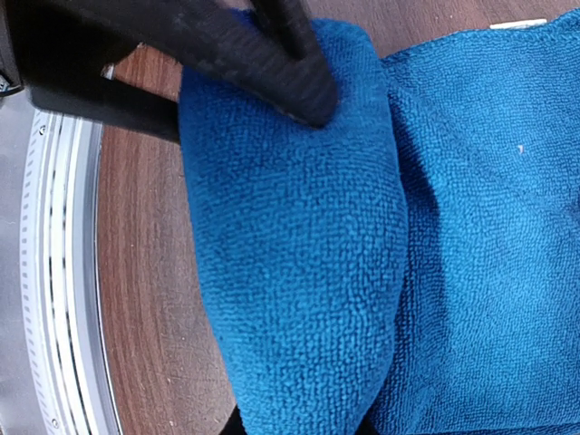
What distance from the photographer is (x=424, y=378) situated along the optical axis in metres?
0.074

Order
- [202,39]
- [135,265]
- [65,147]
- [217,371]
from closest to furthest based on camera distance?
[202,39] → [217,371] → [135,265] → [65,147]

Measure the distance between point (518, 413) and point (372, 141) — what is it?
0.094 meters

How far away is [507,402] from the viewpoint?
6.6 cm

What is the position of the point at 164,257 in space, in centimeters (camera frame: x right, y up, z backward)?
(-6.3, -2.0, -13.9)

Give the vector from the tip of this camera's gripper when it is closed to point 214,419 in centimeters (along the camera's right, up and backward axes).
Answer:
(-4.0, -4.2, -2.9)

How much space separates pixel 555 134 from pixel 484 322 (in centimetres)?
6.1

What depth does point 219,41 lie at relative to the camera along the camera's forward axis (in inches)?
1.92

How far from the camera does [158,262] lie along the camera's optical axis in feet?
0.461

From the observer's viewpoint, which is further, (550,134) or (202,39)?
(550,134)

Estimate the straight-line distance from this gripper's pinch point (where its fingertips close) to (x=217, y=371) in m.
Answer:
0.049

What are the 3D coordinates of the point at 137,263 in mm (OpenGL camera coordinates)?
(-83, -25, -147)

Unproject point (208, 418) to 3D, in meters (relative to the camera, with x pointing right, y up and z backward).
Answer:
(-0.041, -0.097, -0.122)

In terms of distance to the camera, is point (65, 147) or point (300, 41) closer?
point (300, 41)

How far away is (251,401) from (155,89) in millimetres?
168

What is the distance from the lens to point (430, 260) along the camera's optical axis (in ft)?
0.263

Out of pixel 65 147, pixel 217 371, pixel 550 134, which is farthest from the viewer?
pixel 65 147

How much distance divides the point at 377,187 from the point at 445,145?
0.038 m

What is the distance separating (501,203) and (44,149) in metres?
0.328

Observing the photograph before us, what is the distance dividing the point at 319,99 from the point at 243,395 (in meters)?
0.066

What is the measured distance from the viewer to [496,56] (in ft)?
0.246

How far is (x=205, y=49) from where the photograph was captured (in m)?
0.048

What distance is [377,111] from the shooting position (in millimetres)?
71

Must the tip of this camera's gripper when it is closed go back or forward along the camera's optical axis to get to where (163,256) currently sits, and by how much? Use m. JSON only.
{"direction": "forward", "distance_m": 0.047}

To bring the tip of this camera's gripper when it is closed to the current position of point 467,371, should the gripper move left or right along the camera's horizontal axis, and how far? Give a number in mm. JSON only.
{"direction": "right", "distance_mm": 50}

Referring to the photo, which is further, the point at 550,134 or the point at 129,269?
the point at 129,269

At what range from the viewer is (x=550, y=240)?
6.7 cm
